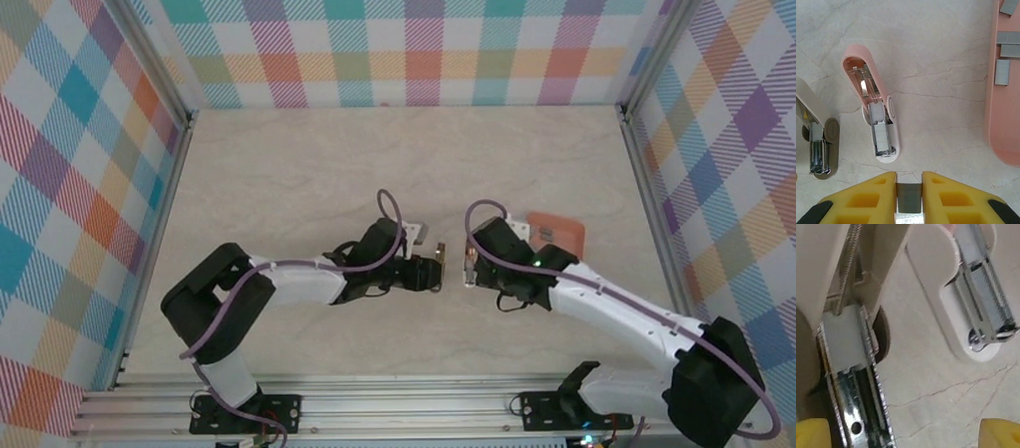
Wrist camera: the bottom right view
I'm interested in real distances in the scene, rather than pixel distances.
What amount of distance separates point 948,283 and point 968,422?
61 mm

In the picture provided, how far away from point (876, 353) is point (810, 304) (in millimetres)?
29

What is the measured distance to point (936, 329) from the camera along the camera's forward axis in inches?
6.54

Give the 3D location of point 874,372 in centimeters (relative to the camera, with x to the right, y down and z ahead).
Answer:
(-1.0, 1.1, 12.2)

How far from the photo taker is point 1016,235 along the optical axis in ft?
0.672

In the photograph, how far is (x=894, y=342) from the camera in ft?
0.502

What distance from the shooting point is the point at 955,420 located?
0.168 meters

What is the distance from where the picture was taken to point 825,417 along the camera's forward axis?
0.394 ft

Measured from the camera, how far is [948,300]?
15.9 centimetres

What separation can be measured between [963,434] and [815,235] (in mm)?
113

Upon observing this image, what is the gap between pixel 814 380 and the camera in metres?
0.116

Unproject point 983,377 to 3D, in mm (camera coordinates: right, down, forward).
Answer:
(34, 18, 180)

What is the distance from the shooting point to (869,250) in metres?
0.103

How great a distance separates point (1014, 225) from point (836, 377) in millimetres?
137

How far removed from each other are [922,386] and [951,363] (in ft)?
0.059

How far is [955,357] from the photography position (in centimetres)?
17.1

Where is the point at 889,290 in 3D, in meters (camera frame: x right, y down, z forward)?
(-0.007, -0.018, 0.154)

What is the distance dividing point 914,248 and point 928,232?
0.011 meters
